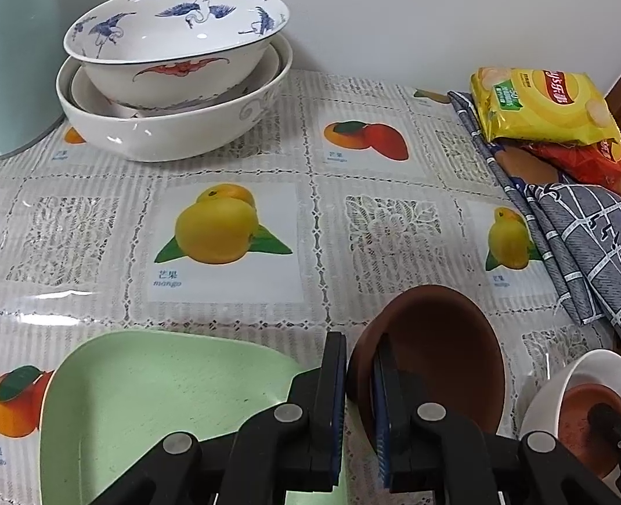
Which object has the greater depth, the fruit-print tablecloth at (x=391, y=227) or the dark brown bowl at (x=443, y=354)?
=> The fruit-print tablecloth is farther.
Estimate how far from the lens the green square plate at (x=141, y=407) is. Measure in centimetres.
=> It's about 15.4 centimetres away.
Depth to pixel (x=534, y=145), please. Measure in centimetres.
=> Roughly 35.3 centimetres.
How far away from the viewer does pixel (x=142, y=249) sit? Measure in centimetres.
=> 21.4 centimetres or so.
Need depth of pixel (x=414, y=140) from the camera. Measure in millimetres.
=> 338 millimetres, roughly.
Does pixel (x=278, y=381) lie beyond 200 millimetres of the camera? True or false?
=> false
